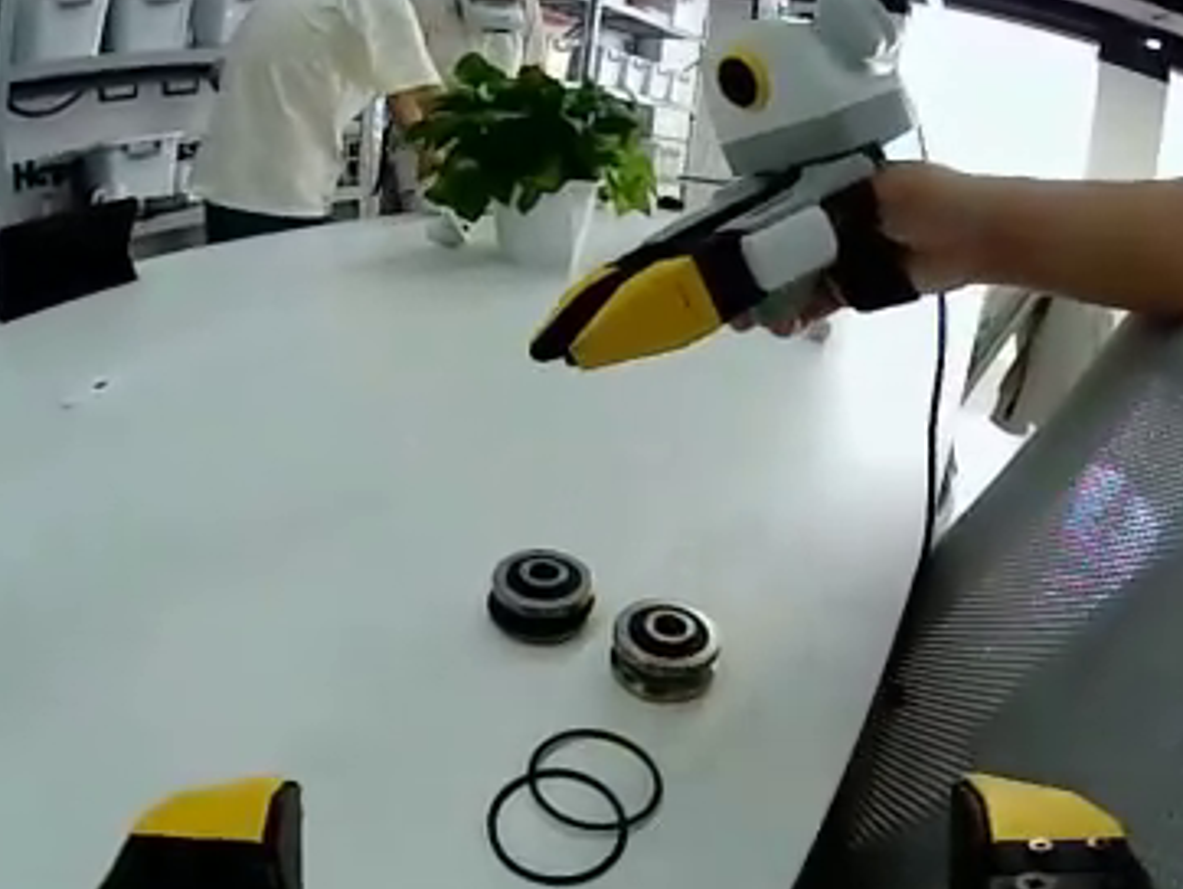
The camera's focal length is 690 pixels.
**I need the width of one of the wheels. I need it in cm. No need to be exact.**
4

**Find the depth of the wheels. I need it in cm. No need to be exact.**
27

